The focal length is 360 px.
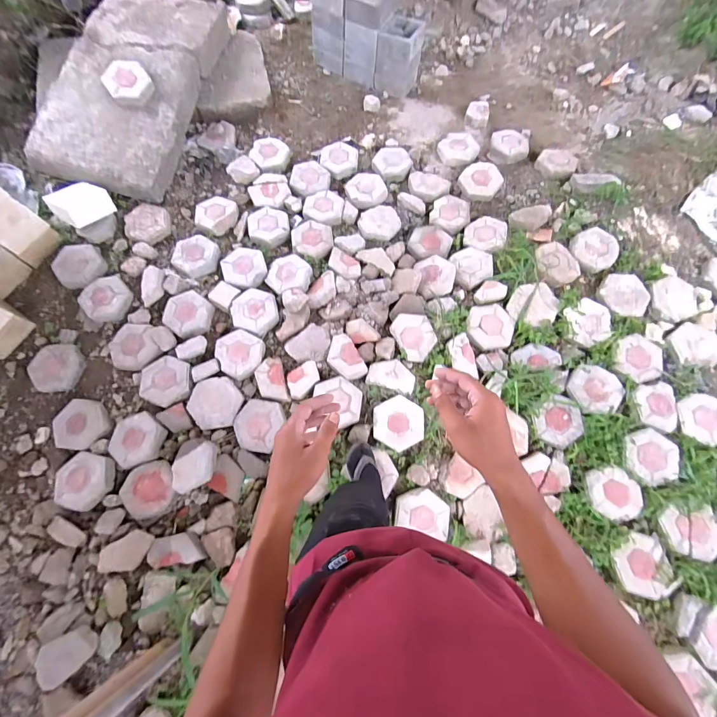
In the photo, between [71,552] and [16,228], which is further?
[16,228]

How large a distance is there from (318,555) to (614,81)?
9.412 ft

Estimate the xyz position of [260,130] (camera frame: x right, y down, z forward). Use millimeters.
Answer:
(-560, -1309, 2084)

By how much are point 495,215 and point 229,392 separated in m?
1.543

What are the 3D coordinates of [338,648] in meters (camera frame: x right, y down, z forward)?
(-0.014, 0.209, 0.262)

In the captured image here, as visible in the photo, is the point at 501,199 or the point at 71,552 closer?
the point at 71,552

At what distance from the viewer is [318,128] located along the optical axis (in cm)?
211.9

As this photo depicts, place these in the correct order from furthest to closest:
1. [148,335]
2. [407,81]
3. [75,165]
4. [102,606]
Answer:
[407,81] → [75,165] → [148,335] → [102,606]

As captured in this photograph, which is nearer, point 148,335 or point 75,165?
point 148,335

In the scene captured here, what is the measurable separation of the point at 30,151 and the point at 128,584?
202.4 cm

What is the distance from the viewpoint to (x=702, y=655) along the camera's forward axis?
1222 mm

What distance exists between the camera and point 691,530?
1334 mm

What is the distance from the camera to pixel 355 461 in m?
1.382

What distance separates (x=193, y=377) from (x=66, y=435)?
557 millimetres

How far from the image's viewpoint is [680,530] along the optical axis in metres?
1.332

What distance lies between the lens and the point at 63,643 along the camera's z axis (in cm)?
118.7

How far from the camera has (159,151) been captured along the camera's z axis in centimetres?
179.1

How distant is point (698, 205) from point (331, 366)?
1.924 m

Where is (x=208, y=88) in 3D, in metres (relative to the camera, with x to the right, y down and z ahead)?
(-0.839, -1.506, 2.025)

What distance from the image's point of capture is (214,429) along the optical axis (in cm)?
147.8

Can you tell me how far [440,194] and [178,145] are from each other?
1.392m

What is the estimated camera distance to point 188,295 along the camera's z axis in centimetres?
166.2

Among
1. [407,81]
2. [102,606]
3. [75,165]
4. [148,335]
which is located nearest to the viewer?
[102,606]
